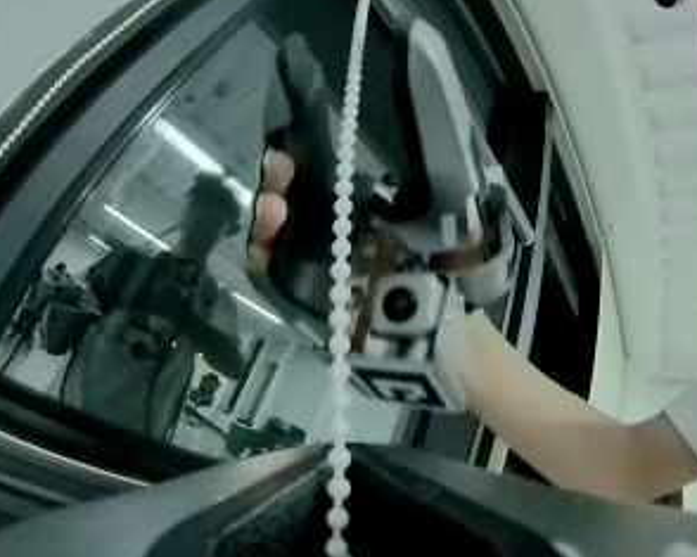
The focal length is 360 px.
the spot at (643, 129) camera depth (cm) = 118.7
camera-to-spot at (368, 484) distance (cm) = 9.0
distance the spot at (435, 221) to the spot at (612, 174) (cm) = 156.8
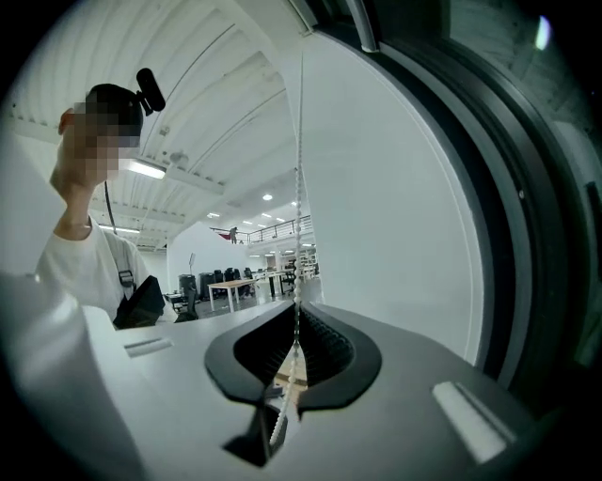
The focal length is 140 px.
the spot at (192, 314) camera depth (cm) = 223.4
camera-to-spot at (202, 130) distance (cm) = 109.1
distance the spot at (226, 194) to the spot at (216, 170) (cm) = 43.5
